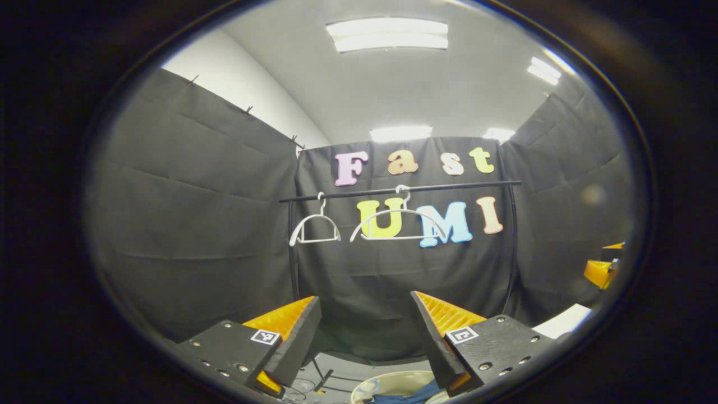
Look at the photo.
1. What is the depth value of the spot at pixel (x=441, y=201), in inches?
That's 44.4 in.
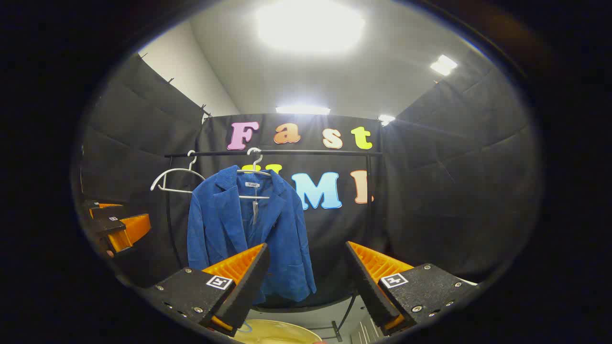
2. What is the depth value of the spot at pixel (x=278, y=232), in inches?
That's 20.2 in.
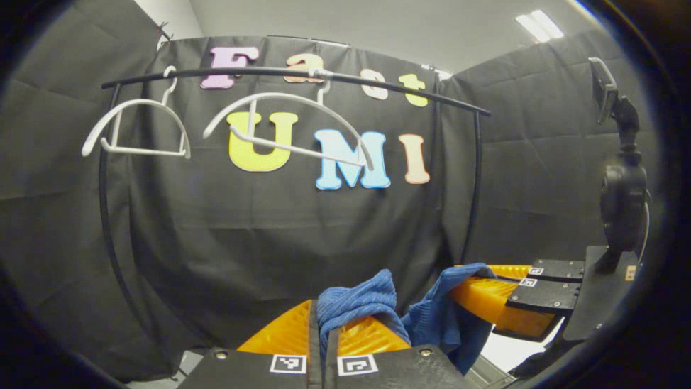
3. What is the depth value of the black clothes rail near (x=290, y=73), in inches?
That's 14.4 in.
